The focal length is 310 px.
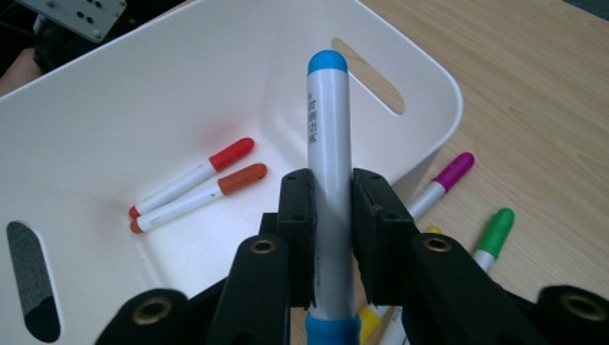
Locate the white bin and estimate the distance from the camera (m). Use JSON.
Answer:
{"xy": [431, 79], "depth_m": 0.171}

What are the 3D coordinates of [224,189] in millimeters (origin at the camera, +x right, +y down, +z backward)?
(-74, 15, -290)

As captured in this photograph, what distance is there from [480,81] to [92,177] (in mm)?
391

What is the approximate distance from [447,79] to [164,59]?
19.0 cm

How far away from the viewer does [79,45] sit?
0.28m

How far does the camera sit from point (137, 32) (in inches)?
7.97

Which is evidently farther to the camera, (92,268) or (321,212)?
(92,268)

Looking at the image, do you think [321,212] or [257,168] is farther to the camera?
[257,168]

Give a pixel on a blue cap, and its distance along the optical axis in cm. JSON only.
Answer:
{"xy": [328, 62], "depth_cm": 10.5}

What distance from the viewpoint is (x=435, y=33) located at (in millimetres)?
378

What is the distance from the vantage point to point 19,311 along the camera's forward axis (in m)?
0.16

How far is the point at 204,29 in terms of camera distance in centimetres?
22.6

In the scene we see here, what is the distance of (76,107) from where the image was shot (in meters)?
0.21

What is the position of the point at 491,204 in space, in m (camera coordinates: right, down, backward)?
(0.168, 0.029, -0.278)

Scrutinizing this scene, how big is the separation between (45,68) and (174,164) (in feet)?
0.49

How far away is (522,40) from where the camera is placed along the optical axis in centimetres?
36.1

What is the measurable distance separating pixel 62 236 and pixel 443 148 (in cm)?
33.0

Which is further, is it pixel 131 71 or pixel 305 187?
pixel 131 71

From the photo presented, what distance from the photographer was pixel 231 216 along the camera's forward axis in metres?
0.29
